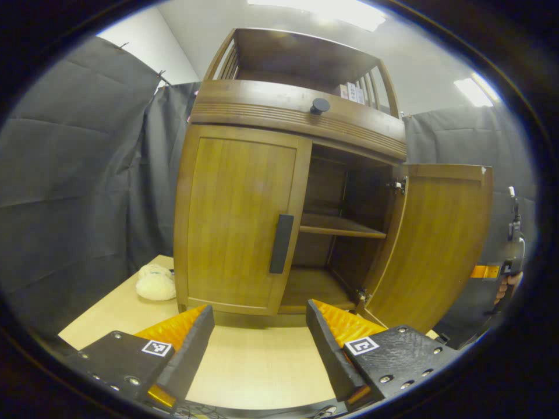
### From the camera's viewpoint, is the cream plush near [156, 284] closer in than the cabinet near [289, 192]?
No.

### Please report the distance between the lens and the point at [217, 263]. In centimetres, please.
42

### What distance is the point at [370, 241] from the camera at? In centimetres, please.
61

### Is the point at [344, 261] located more distant from the camera compared to the point at [211, 86]?
Yes.

### Identify whichever of the point at [142, 167] and the point at [238, 125] lies farther from the camera.
point at [142, 167]

### Guess how far the point at [145, 273] is from the lens. In centimetres, please.
54

